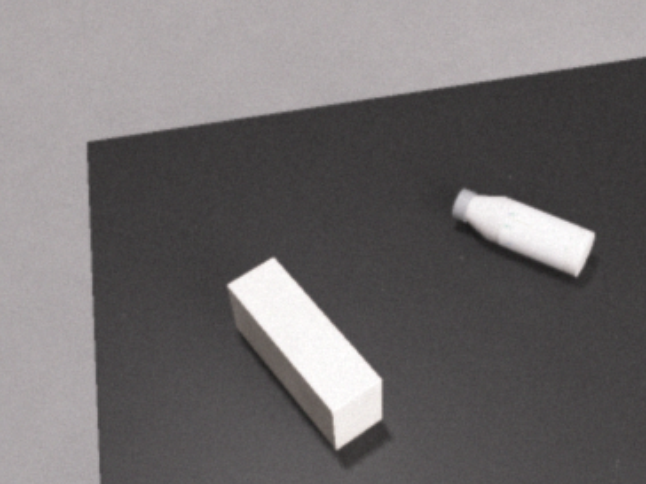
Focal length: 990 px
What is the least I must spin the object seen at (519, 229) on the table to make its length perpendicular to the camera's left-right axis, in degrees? 55
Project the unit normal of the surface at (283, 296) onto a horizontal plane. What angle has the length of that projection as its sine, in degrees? 0
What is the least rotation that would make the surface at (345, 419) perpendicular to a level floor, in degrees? 0
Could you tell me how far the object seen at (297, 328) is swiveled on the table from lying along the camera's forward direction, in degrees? 32
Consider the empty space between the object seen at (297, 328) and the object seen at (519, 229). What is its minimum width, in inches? 7.2
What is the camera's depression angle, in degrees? 52
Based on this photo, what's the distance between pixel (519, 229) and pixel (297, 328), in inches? 9.4
